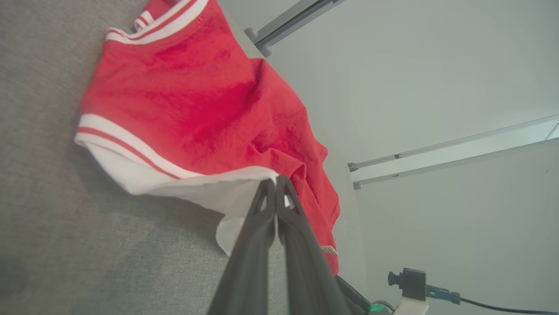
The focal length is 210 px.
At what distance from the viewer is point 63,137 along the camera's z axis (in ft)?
0.37

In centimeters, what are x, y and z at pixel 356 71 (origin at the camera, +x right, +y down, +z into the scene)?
(29.7, -29.8, 80.9)

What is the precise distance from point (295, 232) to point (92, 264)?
0.392 ft

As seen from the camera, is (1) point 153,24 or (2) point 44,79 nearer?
(2) point 44,79

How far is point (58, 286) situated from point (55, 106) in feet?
0.31

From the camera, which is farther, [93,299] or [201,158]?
[201,158]

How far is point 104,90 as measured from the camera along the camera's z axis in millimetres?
128

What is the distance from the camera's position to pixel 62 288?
0.10 metres

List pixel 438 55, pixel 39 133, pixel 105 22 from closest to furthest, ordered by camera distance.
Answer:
pixel 39 133 < pixel 105 22 < pixel 438 55

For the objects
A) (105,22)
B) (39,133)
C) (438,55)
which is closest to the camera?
(39,133)

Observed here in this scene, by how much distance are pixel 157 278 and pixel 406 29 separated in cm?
83.9

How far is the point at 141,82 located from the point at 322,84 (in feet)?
2.67

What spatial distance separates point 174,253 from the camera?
0.494ft

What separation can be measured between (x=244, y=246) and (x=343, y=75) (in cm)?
86.8

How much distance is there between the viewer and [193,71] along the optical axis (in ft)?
0.60

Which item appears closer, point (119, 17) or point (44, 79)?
point (44, 79)

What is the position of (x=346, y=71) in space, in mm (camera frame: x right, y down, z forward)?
(262, -301, 812)

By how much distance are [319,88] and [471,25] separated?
1.673 ft

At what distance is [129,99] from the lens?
0.14 m

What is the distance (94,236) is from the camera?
0.382ft

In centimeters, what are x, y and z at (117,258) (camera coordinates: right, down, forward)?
(-9.4, 6.3, 12.3)

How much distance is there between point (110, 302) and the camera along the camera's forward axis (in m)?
0.12

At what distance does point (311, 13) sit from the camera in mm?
623
